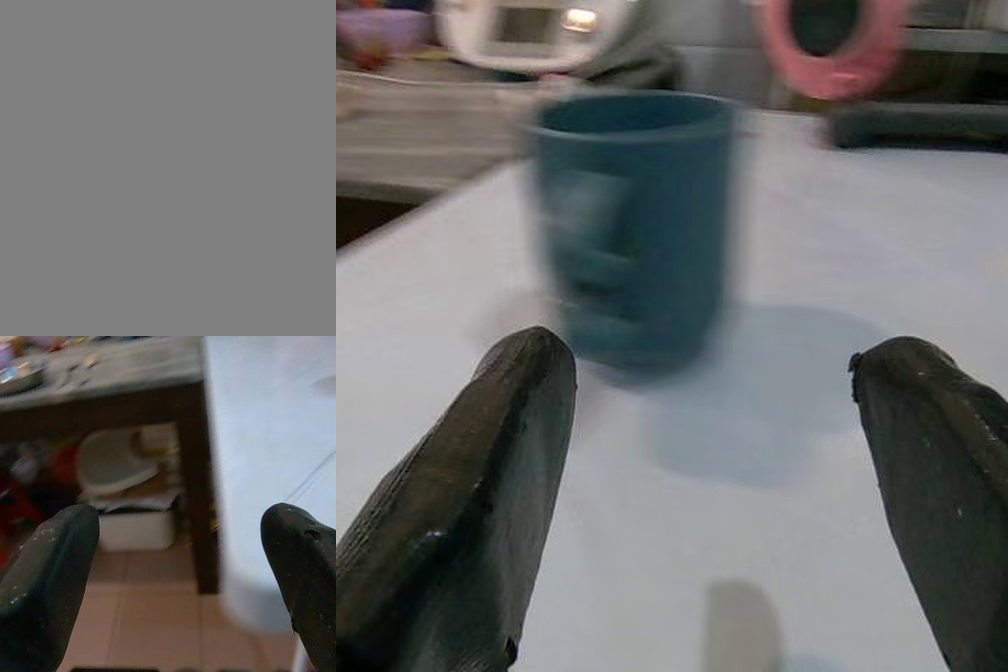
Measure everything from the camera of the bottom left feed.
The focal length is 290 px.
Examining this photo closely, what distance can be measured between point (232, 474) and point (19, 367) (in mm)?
620

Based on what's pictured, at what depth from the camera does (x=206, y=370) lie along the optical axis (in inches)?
17.67

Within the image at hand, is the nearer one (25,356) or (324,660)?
(324,660)

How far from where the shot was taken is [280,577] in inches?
3.53

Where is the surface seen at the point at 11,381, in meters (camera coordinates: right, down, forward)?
(-0.297, -0.232, 0.531)

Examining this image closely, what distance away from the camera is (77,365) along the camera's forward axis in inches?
25.21

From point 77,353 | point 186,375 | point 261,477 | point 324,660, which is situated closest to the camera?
point 324,660

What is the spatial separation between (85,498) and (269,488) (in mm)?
908

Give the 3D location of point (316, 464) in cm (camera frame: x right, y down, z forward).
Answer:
(11.2, -3.0, 21.5)

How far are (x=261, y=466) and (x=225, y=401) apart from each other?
0.145m

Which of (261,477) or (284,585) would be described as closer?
(284,585)

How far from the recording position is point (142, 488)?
3.238ft

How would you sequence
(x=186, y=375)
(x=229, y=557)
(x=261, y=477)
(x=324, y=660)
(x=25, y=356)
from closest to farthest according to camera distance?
(x=324, y=660)
(x=229, y=557)
(x=261, y=477)
(x=186, y=375)
(x=25, y=356)

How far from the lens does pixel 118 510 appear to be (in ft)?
3.185

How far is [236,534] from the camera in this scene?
171 mm

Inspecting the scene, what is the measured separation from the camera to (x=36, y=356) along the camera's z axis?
0.868 m

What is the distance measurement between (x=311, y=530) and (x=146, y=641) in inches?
34.88

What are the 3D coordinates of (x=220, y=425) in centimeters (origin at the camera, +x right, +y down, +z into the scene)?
(5.2, -7.8, 28.7)

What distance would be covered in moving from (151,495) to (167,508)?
0.229ft

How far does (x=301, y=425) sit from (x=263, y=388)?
0.110 meters

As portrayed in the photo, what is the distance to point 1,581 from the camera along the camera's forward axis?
0.060 metres

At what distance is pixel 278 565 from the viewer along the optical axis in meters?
0.092

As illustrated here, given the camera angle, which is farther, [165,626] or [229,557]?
[165,626]
